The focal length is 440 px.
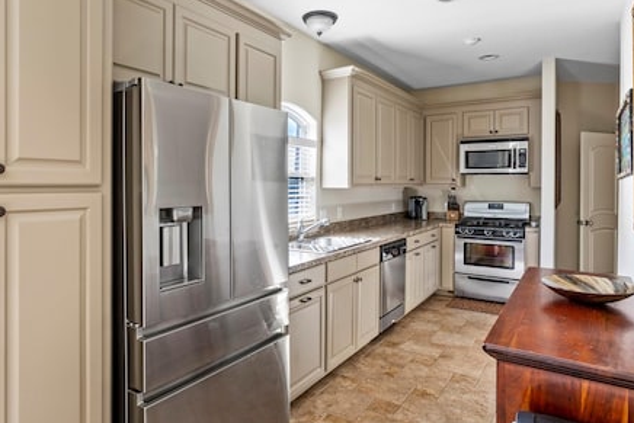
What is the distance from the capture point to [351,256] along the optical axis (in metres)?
3.35

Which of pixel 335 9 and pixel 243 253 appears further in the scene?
pixel 335 9

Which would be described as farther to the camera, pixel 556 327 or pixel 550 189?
pixel 550 189

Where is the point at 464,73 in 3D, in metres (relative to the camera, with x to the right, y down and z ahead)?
(1.74, -1.65, 5.23)

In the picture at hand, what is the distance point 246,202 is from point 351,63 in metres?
3.05

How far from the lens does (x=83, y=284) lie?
1.45m

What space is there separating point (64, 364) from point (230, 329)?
0.74m

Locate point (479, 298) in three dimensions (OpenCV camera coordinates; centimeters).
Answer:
(188, 101, 532)

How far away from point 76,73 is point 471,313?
4.54 metres

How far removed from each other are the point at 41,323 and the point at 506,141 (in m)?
5.25

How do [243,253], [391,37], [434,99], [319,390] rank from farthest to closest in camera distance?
[434,99] > [391,37] > [319,390] > [243,253]

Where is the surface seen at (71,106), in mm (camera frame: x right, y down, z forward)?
(-812, -346, 1372)

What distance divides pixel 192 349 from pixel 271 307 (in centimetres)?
53

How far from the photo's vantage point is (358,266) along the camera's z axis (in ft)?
11.4

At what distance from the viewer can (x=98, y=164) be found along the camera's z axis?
4.80 feet

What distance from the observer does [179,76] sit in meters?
2.00

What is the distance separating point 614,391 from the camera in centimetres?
135

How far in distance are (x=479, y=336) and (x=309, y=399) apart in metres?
1.97

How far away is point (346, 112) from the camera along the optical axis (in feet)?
13.2

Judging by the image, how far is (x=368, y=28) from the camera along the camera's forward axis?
3.63m

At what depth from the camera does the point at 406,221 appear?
578cm

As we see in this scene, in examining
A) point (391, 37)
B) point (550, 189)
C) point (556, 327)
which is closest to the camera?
point (556, 327)
